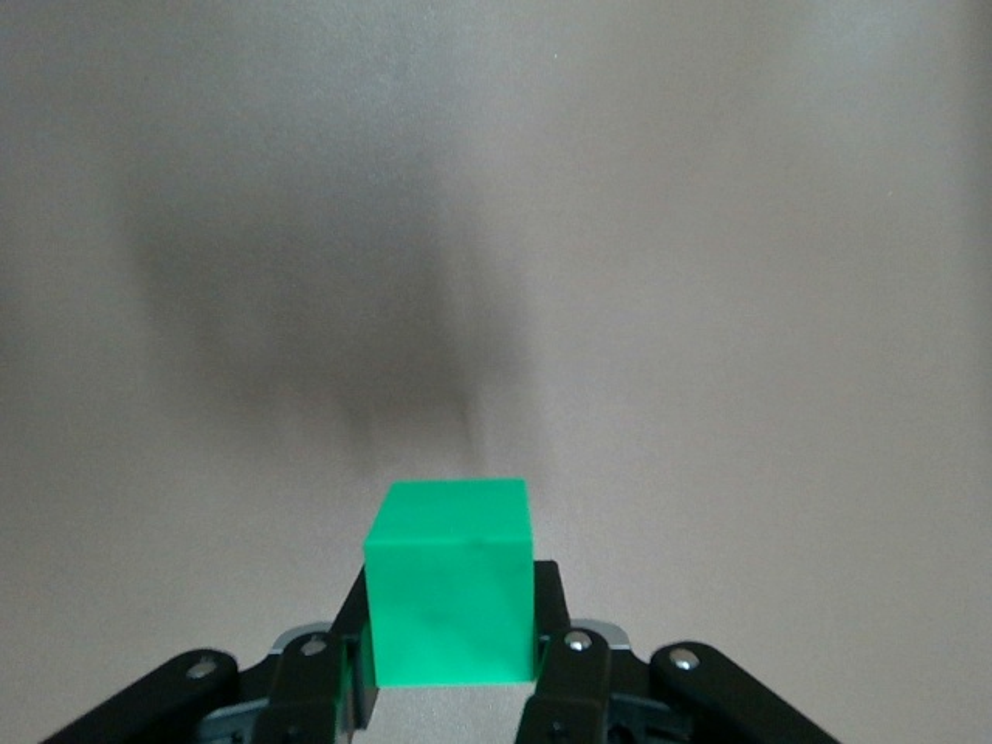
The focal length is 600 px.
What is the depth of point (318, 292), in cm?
23.0
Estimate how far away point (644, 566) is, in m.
0.252
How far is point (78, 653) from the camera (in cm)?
21.9
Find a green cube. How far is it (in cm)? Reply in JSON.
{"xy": [453, 578], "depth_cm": 12.1}
